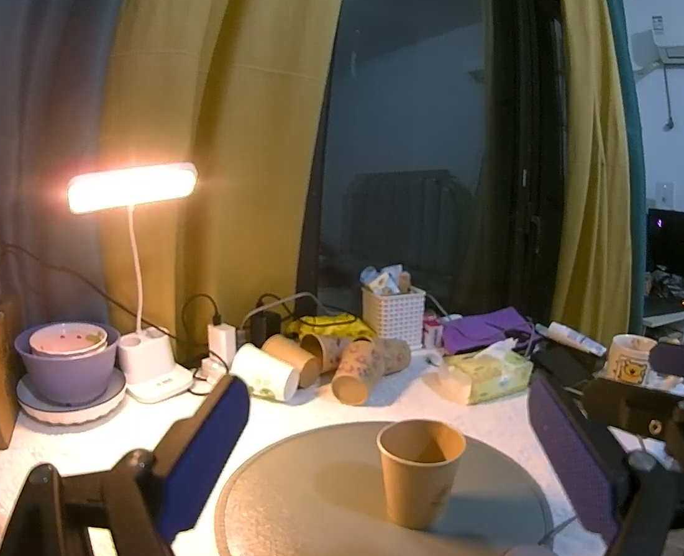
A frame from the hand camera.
Measured from the camera, the farther of point 251,430 and point 264,549 is point 251,430.
In this image, the depth of point 565,70 is roughly 106.8cm.
Seen from the camera, point 186,429 lies at a depth of 8.9cm.
Between point 251,430 and point 214,330, the distance is 18.5cm.
The estimated depth of point 398,40 from the camera is 82.7cm.
The photo places point 214,330 at a depth of 56.4cm.
The camera sees point 547,553 at a depth of 21.0cm.
